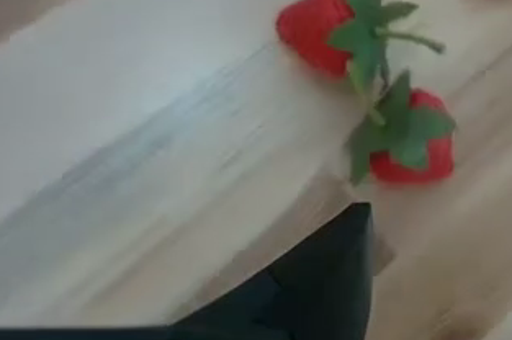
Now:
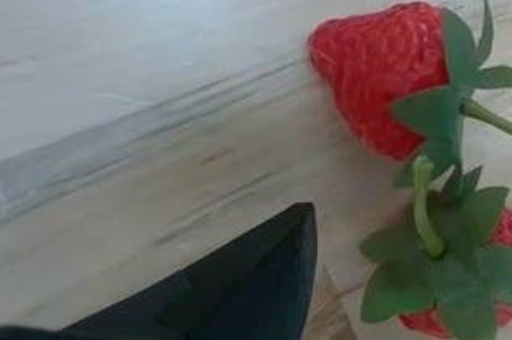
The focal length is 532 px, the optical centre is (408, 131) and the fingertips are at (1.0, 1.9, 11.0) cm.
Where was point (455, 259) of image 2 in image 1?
[396, 125]
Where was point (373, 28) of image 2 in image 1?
[308, 2]
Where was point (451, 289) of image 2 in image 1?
[397, 141]
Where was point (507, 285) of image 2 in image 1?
[430, 129]
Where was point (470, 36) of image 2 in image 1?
out of view
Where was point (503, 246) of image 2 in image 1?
[421, 106]
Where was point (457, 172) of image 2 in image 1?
[385, 75]
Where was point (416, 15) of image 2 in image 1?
out of view
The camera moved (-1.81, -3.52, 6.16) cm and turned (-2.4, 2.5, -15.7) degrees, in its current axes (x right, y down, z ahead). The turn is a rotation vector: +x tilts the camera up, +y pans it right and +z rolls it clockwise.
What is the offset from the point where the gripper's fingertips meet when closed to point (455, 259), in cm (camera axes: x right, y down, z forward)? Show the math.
In image 1: (396, 125)
Lens distortion: small
With the camera's turn undone = (396, 125) rotated by (2.4, -2.5, 15.7) degrees = (378, 97)
Disparity in y = 97 - 259 = -162 px
Pixels from centre = 97 - 131 = -34 px
Depth = (focal length * move down - pixels from centre * move ahead) / disparity = (532 * (-3.52) - (-34) * 6.16) / (-162) = (-1872.64 - (-209.44)) / (-162) = -1663.2 / (-162) = 10.3 cm
Right of the camera = (x - centre x) * depth / focal length = (455 - 408) * 10.3 / 532 = 0.9 cm
Down from the camera = (y - centre y) * depth / focal length = (259 - 131) * 10.3 / 532 = 2.5 cm
From the fingertips = (right, down, depth) - fingertips = (0.9, 2.5, 10.3) - (1.0, 1.9, 11.0) = (-0.1, 0.6, -0.7) cm
Between the fingers? yes
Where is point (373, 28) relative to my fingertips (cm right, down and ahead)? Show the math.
In image 1: (308, 2)
Lens distortion: small
With the camera's turn undone = (308, 2) rotated by (2.4, -2.5, 15.7) degrees = (325, -49)
Disparity in y = -49 - 28 = -77 px
Pixels from centre = -49 - 131 = -180 px
Depth = (focal length * move down - pixels from centre * move ahead) / disparity = (532 * (-3.52) - (-180) * 6.16) / (-77) = (-1872.64 - (-1108.8)) / (-77) = -763.84 / (-77) = 9.9 cm
Right of the camera = (x - centre x) * depth / focal length = (373 - 408) * 9.9 / 532 = -0.7 cm
Down from the camera = (y - centre y) * depth / focal length = (28 - 131) * 9.9 / 532 = -1.9 cm
From the fingertips = (right, down, depth) - fingertips = (-0.7, -1.9, 9.9) - (1.0, 1.9, 11.0) = (-1.7, -3.8, -1.1) cm
Between the fingers? no
